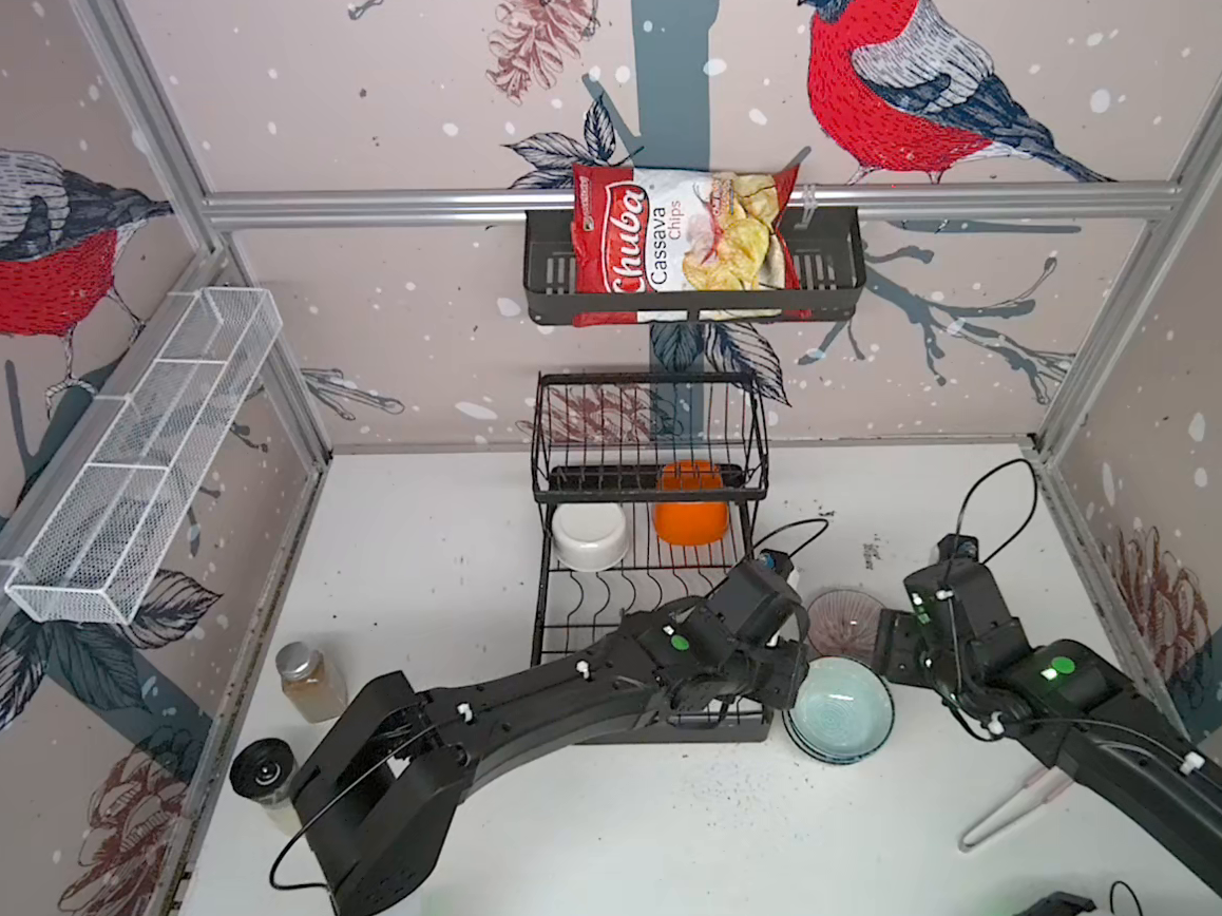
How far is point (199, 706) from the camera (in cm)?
96.3
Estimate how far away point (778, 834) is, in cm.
85.3
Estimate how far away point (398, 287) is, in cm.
106.2
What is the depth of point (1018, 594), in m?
1.055
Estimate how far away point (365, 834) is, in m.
0.453
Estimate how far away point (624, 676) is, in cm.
56.5
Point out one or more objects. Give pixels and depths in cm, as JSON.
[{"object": "red cassava chips bag", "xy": [651, 246], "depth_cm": 88.4}, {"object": "small jar with brown contents", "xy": [311, 683], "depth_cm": 87.8}]
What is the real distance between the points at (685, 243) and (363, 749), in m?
0.652
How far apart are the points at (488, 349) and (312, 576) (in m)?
0.414
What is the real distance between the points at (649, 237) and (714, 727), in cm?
54.5
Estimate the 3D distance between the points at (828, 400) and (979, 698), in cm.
72.3
